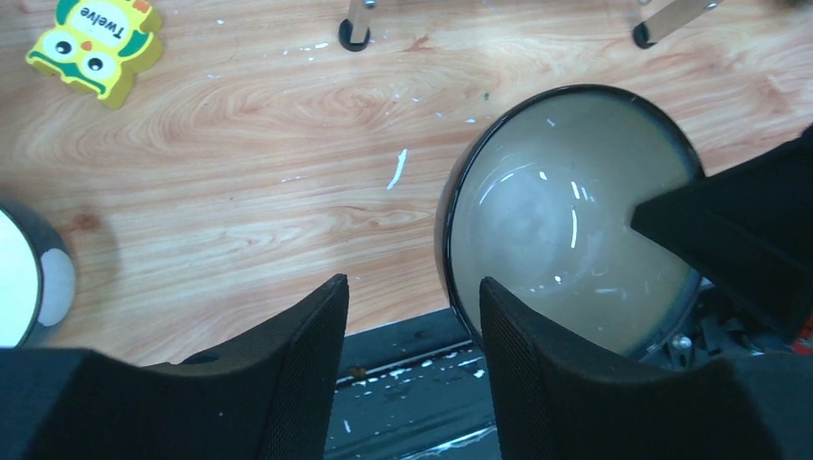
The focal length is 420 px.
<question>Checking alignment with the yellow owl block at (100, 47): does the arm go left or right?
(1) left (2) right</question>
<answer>(1)</answer>
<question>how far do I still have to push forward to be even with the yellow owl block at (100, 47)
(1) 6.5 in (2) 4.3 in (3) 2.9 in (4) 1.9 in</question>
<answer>(1)</answer>
